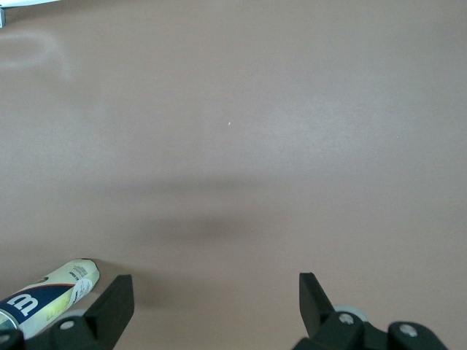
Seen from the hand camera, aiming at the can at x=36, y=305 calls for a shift down.
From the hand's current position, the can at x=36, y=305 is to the left.
